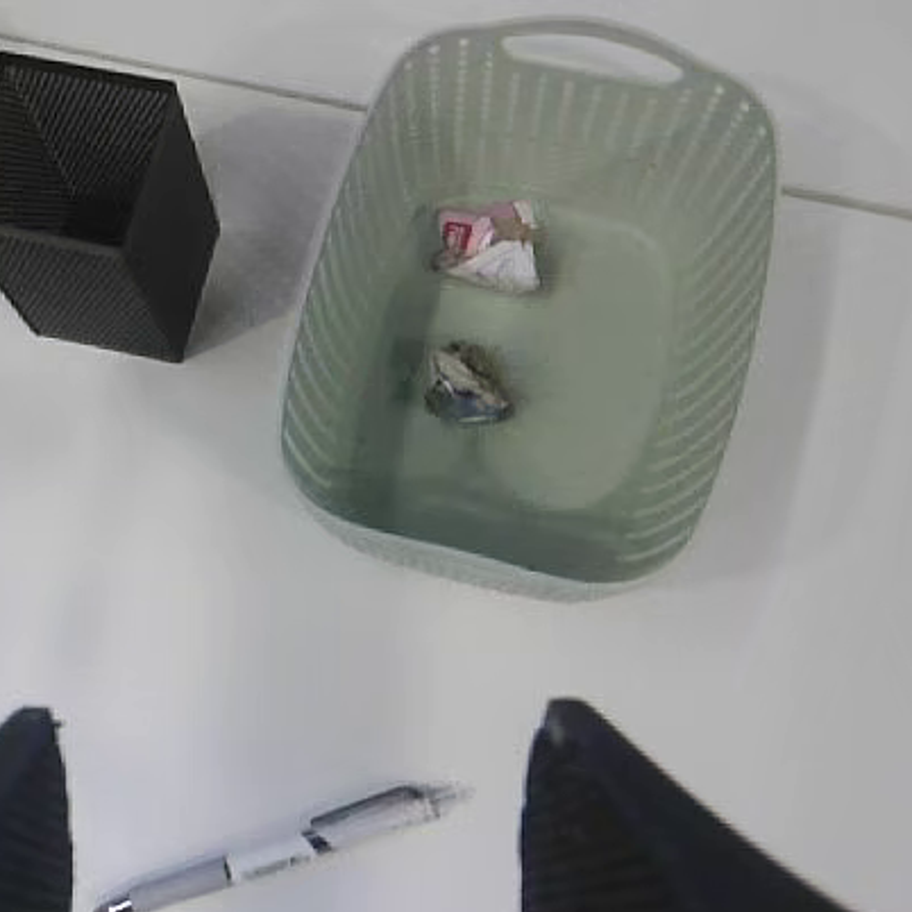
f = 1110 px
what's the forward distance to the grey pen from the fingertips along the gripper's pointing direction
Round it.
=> Approximately 0.24 m.
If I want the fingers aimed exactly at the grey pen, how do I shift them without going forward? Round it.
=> Needs 0.00 m left and 0.23 m down to point at the grey pen.
